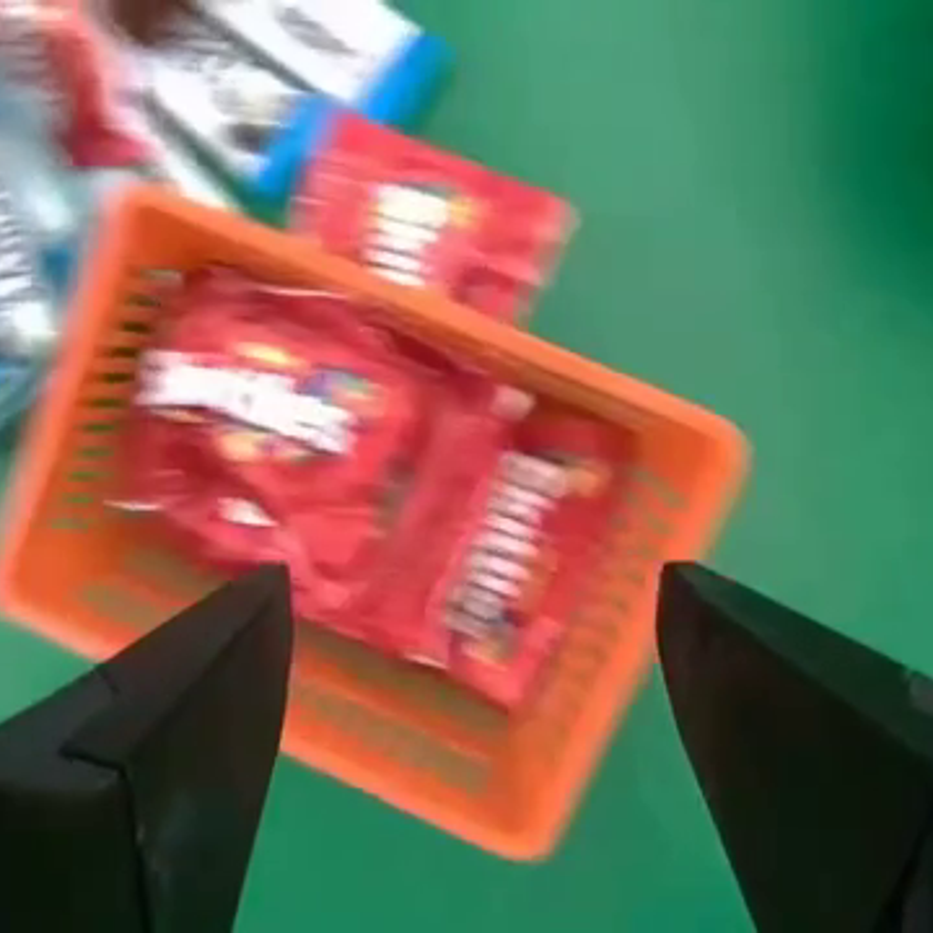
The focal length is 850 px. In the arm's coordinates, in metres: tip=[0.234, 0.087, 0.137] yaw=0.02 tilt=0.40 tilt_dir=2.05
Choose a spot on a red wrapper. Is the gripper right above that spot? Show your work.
Red wrapper: at (452, 229)
Where the gripper would land: (520, 537)
Offset right in the picture ≈ -0.020 m
Offset up in the picture ≈ 0.085 m
Picture right, in the arm's axes = (cos(yaw), sin(yaw)) = (cos(0.02), sin(0.02)) = (1.000, 0.020)
Picture up, in the arm's axes = (-sin(yaw), cos(yaw)) = (-0.020, 1.000)
Move = offset right × picture right + offset up × picture up = -0.020 × (1.000, 0.020) + 0.085 × (-0.020, 1.000) = (-0.022, 0.085) m
Target = tip + move = (0.234, 0.087) + (-0.022, 0.085) = (0.212, 0.172) m
Distance to move = √((-0.022)² + 0.085²) = 0.088 m
Lined up (within 0.02 m)? 0.088 ≥ 0.02, so no
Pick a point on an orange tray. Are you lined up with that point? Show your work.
Orange tray: at (488, 768)
Where the gripper would land: (520, 537)
Offset right in the picture ≈ -0.008 m
Offset up in the picture ≈ -0.059 m
Picture right, in the arm's axes = (cos(yaw), sin(yaw)) = (cos(0.02), sin(0.02)) = (1.000, 0.020)
Picture up, in the arm's axes = (-sin(yaw), cos(yaw)) = (-0.020, 1.000)
Move = offset right × picture right + offset up × picture up = -0.008 × (1.000, 0.020) + (-0.059) × (-0.020, 1.000) = (-0.007, -0.059) m
Target = tip + move = (0.234, 0.087) + (-0.007, -0.059) = (0.227, 0.028) m
Distance to move = √((-0.007)² + (-0.059)²) = 0.059 m
Lined up (within 0.02 m)? 0.059 ≥ 0.02, so no
